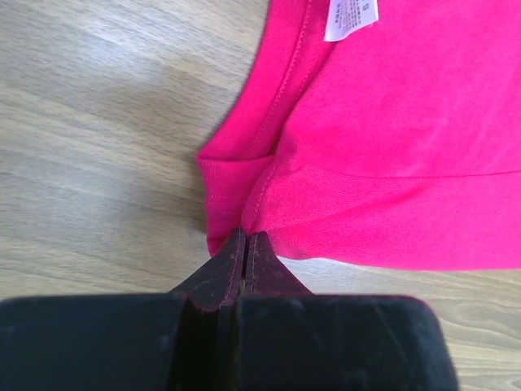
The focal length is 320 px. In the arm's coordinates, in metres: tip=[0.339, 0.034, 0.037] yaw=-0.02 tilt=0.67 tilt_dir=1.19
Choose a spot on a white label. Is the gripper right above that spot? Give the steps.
White label: pixel (350, 15)
Going straight down, the gripper lands at: (242, 222)
Offset right in the image ≈ 0.047 m
Offset up in the image ≈ 0.096 m
Image right, in the arm's axes = (cos(yaw), sin(yaw)) = (cos(-0.02), sin(-0.02)) = (1.000, -0.020)
Image up, in the arm's axes = (-sin(yaw), cos(yaw)) = (0.020, 1.000)
Move = offset right × image right + offset up × image up = 0.047 × (1.000, -0.020) + 0.096 × (0.020, 1.000) = (0.049, 0.095) m
Target = tip + move = (0.339, 0.034) + (0.049, 0.095) = (0.388, 0.129) m
Length of the move = √(0.049² + 0.095²) = 0.107 m
Lined up (within 0.02 m)? 0.107 ≥ 0.02, so no
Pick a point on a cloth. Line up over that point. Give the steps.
Cloth: pixel (366, 148)
Going straight down, the gripper lands at: (242, 222)
Offset right in the image ≈ 0.065 m
Offset up in the image ≈ 0.036 m
Image right, in the arm's axes = (cos(yaw), sin(yaw)) = (cos(-0.02), sin(-0.02)) = (1.000, -0.020)
Image up, in the arm's axes = (-sin(yaw), cos(yaw)) = (0.020, 1.000)
Move = offset right × image right + offset up × image up = 0.065 × (1.000, -0.020) + 0.036 × (0.020, 1.000) = (0.066, 0.035) m
Target = tip + move = (0.339, 0.034) + (0.066, 0.035) = (0.405, 0.069) m
Length of the move = √(0.066² + 0.035²) = 0.075 m
Lined up already (within 0.02 m)? 0.075 ≥ 0.02, so no
